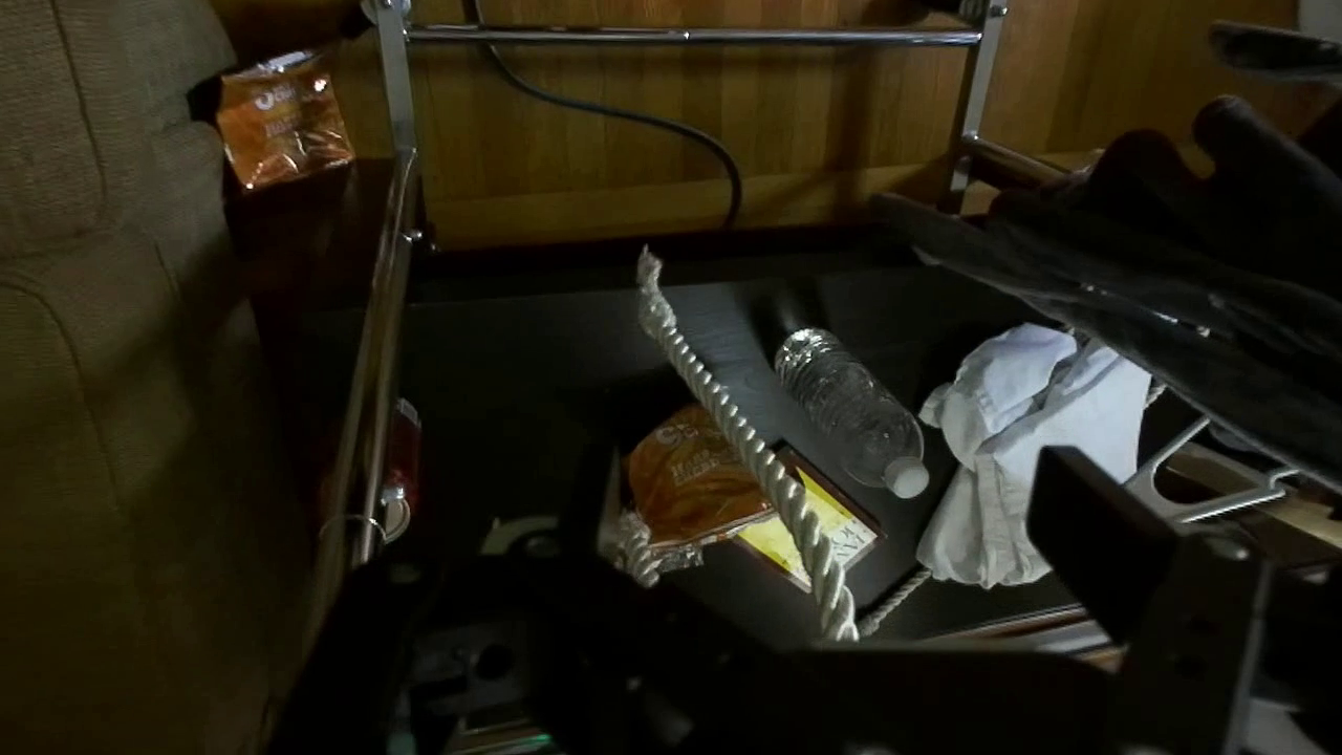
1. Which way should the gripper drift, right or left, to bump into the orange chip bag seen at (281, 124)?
Left
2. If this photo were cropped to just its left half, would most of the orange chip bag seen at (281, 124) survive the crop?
Yes
